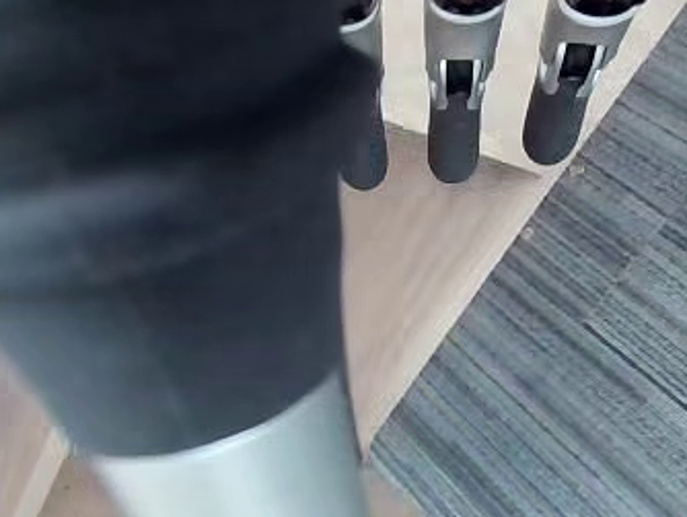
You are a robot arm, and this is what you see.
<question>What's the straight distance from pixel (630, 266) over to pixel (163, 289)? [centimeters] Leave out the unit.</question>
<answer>67</answer>
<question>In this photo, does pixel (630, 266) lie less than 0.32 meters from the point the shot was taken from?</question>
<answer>no</answer>
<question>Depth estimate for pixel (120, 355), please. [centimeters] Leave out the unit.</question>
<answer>4</answer>
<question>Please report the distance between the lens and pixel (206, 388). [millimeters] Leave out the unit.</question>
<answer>44</answer>
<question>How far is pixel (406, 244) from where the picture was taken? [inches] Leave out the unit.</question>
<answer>29</answer>
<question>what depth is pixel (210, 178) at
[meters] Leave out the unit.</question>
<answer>0.04</answer>
